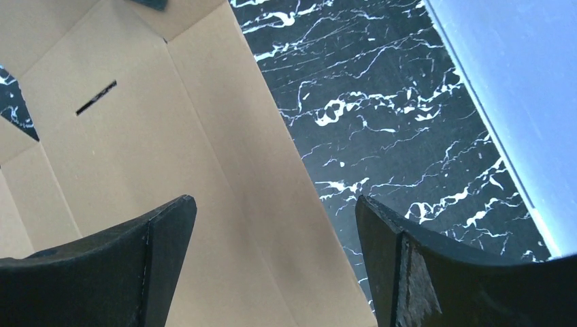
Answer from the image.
**Question:** Which side edge of the image is the cardboard located at (183, 133) close to, right or left?
**Answer:** left

**Question:** After a left-right mirror of this image, would the thin dark slit located at (105, 91) sit in the right or left half?
**Answer:** right

**Question:** Which side border of the image, right or left, has more space between it and the thin dark slit located at (105, 91)?
**Answer:** right

